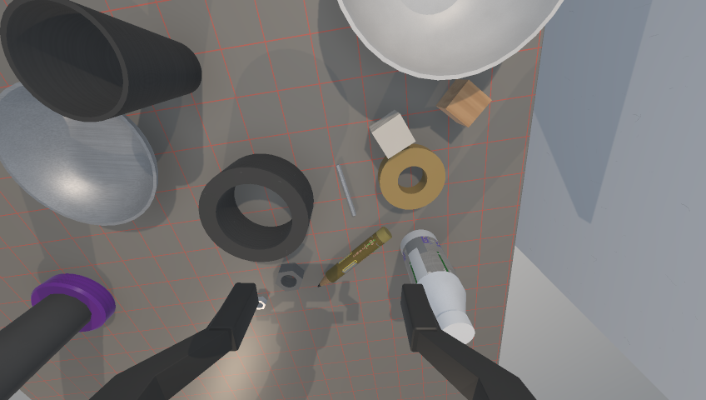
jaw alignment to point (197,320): 22.1 cm to the left, 23.1 cm down
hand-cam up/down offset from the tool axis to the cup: 10.4 cm up
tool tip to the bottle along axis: 10.6 cm
